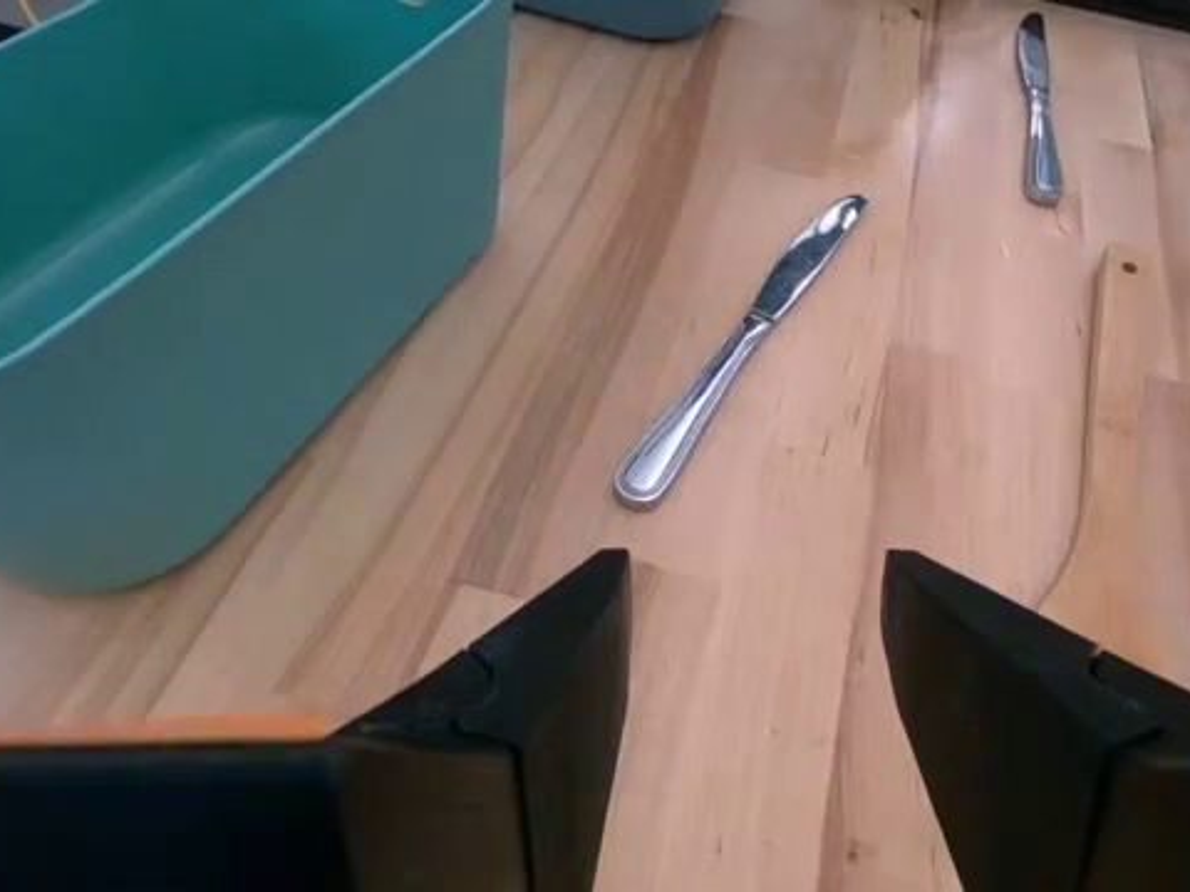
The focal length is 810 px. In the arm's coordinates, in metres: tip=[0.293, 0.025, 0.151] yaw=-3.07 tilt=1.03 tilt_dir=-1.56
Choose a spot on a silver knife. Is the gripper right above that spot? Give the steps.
Silver knife: at (658, 459)
Going straight down, the gripper lands at: (674, 856)
Offset right in the image ≈ -0.007 m
Offset up in the image ≈ 0.134 m
Image right, in the arm's axes = (cos(yaw), sin(yaw)) = (cos(-3.07), sin(-3.07)) = (-0.997, -0.072)
Image up, in the arm's axes = (-sin(yaw), cos(yaw)) = (0.072, -0.997)
Move = offset right · image right + offset up · image up = -0.007 · (-0.997, -0.072) + 0.134 · (0.072, -0.997) = (0.017, -0.133) m
Target = tip + move = (0.293, 0.025) + (0.017, -0.133) = (0.310, -0.108) m
Distance to move = √(0.017² + (-0.133)²) = 0.134 m
Lined up (within 0.02 m)? 0.134 ≥ 0.02, so no
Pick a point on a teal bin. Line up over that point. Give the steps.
Teal bin: at (194, 189)
Going straight down, the gripper lands at: (674, 856)
Offset right in the image ≈ -0.221 m
Offset up in the image ≈ 0.266 m
Image right, in the arm's axes = (cos(yaw), sin(yaw)) = (cos(-3.07), sin(-3.07)) = (-0.997, -0.072)
Image up, in the arm's axes = (-sin(yaw), cos(yaw)) = (0.072, -0.997)
Move = offset right · image right + offset up · image up = -0.221 · (-0.997, -0.072) + 0.266 · (0.072, -0.997) = (0.239, -0.249) m
Target = tip + move = (0.293, 0.025) + (0.239, -0.249) = (0.532, -0.224) m
Distance to move = √(0.239² + (-0.249)²) = 0.345 m
Lined up already (within 0.02 m)? 0.345 ≥ 0.02, so no
